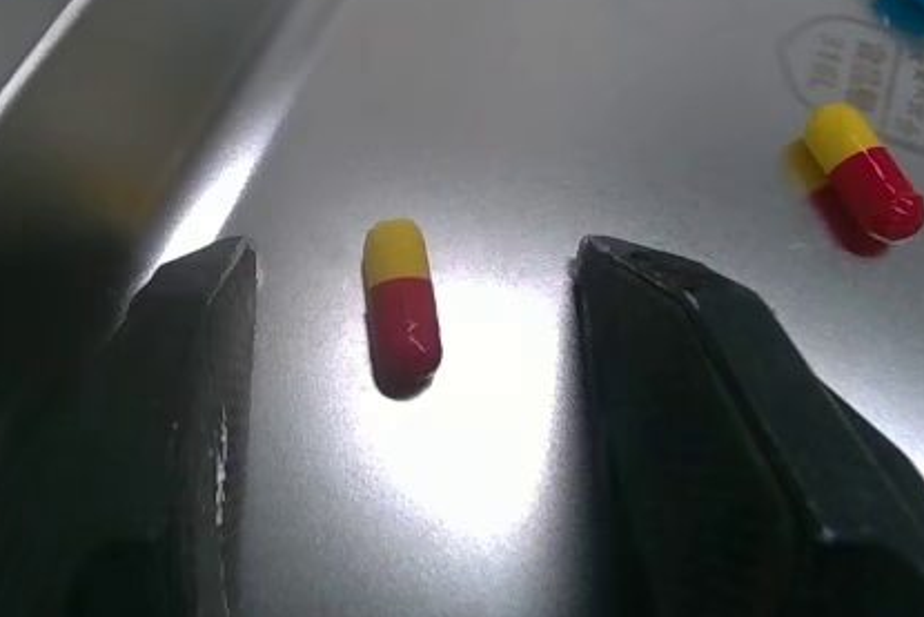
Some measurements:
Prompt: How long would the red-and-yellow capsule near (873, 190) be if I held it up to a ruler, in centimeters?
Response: 1.9 centimetres.

